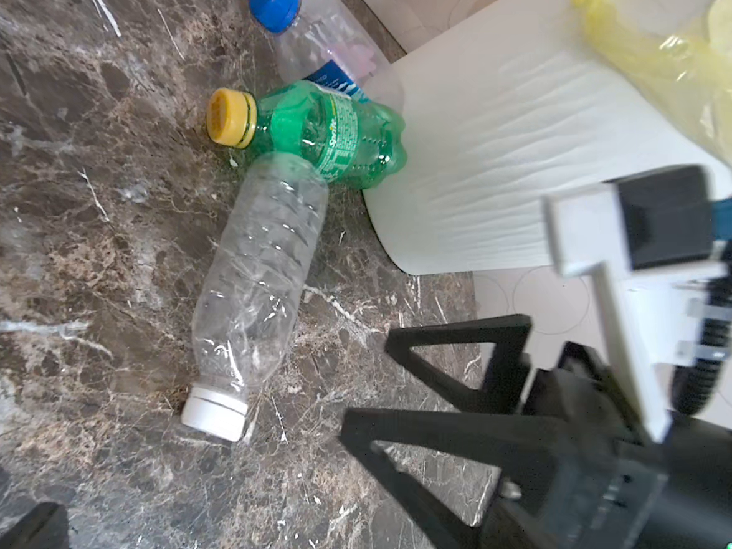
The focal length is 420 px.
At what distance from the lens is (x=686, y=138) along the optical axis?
312mm

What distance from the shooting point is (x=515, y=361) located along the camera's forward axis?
0.848ft

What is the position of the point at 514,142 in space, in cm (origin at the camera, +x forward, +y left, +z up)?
(35.8, -10.8, 9.4)

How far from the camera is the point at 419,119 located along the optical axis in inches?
15.41

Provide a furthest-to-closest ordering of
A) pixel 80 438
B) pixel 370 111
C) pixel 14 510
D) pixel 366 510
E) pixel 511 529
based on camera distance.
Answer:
pixel 366 510 → pixel 370 111 → pixel 80 438 → pixel 14 510 → pixel 511 529

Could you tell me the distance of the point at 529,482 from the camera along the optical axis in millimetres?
146

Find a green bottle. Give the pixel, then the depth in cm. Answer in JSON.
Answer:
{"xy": [326, 131], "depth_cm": 27.5}

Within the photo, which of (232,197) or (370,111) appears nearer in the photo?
(232,197)

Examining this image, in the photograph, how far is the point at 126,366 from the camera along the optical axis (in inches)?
7.25

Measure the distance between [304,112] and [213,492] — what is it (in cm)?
22.2

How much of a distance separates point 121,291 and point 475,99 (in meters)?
0.30

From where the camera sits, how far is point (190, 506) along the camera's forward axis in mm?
207

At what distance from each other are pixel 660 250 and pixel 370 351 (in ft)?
0.86

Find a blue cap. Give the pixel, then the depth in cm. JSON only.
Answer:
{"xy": [275, 1], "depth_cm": 27.4}

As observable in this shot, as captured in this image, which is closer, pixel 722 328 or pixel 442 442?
pixel 442 442

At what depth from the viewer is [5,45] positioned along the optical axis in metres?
0.15

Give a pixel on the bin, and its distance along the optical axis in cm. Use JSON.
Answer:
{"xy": [510, 146], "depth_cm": 36.0}

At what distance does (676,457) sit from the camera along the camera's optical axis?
0.18 meters

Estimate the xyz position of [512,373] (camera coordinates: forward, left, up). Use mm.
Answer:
(260, -79, -53)

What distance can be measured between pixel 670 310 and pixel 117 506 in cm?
24.3
